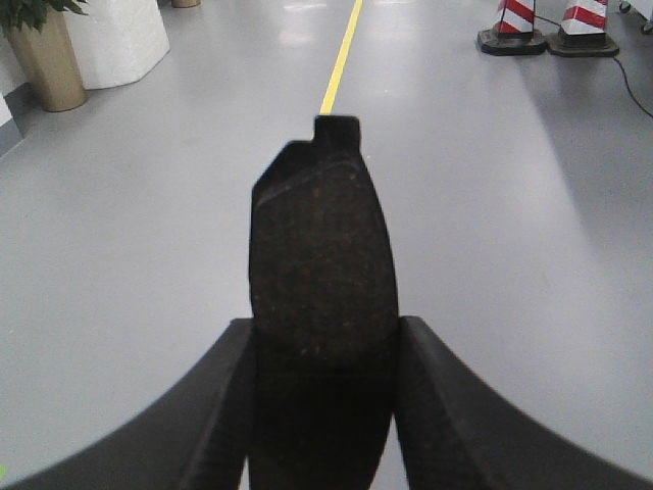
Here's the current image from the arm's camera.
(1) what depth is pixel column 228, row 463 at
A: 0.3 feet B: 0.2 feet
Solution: A
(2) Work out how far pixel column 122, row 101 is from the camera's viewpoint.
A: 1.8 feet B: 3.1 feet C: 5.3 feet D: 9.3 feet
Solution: D
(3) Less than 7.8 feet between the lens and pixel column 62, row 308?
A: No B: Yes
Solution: B
